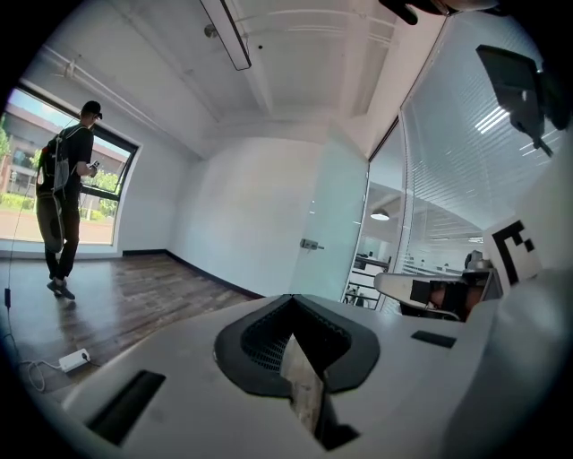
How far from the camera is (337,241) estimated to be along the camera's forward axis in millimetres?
1366

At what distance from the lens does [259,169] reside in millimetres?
1963

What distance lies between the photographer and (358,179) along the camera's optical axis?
1.530 metres

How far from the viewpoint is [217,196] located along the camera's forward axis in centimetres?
205.4

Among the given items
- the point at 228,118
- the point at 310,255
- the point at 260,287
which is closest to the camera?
the point at 310,255

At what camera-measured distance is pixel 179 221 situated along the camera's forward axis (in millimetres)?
2169

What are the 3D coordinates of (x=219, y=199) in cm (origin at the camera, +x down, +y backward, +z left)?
(-48.1, -204.1, 111.6)

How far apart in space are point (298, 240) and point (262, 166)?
49.47 inches

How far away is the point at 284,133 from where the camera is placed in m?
2.007

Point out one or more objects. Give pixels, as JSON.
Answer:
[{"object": "glass door", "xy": [337, 241]}]

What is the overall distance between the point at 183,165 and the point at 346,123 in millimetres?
3134

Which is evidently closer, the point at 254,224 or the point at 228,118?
the point at 254,224

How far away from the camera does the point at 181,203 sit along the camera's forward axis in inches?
86.38

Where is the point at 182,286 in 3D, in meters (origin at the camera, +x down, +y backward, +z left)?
(0.785, -1.485, 1.446)

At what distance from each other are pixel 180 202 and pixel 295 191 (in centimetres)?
223.6

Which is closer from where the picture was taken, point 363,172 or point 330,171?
point 330,171

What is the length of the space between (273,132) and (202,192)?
162.3 centimetres

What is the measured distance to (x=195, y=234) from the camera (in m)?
2.078
